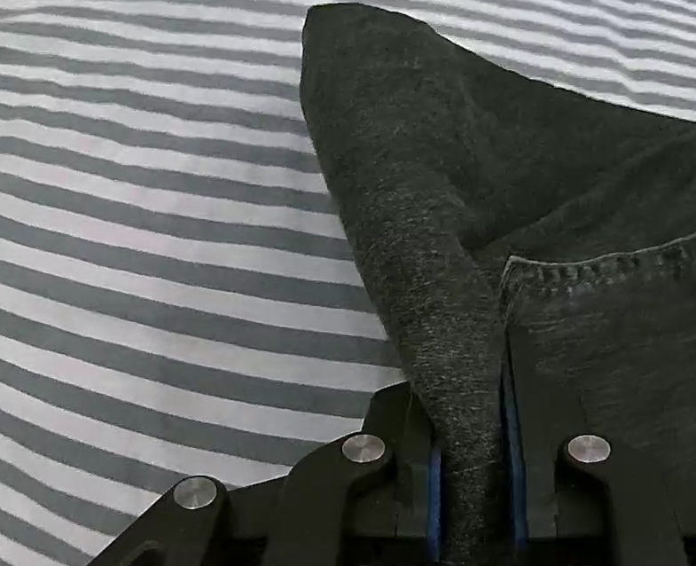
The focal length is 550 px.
Do you think the spot at pixel (410, 161) or the spot at pixel (258, 412) is closer to the camera? Return JSON.
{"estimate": "spot at pixel (410, 161)"}
Camera-to-striped bed seen at (71, 150) range in cm? Return JSON.
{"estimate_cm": 20.2}
